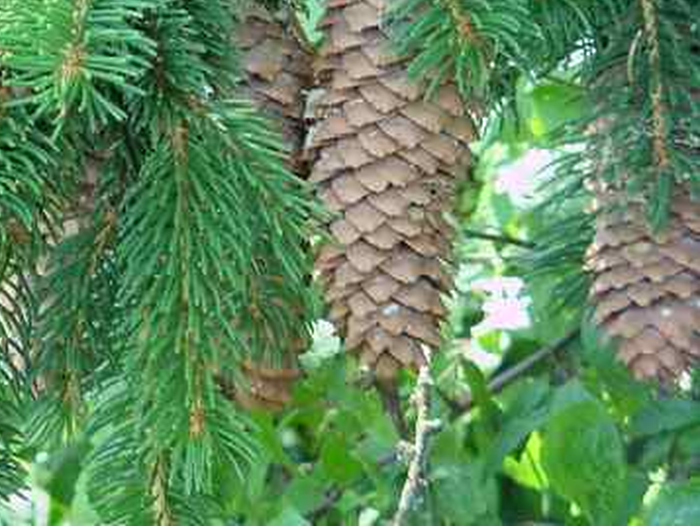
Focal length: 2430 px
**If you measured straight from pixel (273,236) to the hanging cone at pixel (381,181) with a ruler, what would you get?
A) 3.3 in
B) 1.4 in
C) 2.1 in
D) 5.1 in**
C) 2.1 in

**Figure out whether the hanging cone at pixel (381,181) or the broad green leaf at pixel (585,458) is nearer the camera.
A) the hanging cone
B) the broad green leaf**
A) the hanging cone

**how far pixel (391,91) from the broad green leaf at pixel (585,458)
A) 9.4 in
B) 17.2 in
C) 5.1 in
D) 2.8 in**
A) 9.4 in

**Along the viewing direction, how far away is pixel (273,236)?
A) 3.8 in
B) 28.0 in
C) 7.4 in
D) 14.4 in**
B) 28.0 in

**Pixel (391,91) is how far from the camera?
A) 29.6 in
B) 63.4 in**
A) 29.6 in

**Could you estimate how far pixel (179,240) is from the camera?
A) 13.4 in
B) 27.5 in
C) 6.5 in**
B) 27.5 in

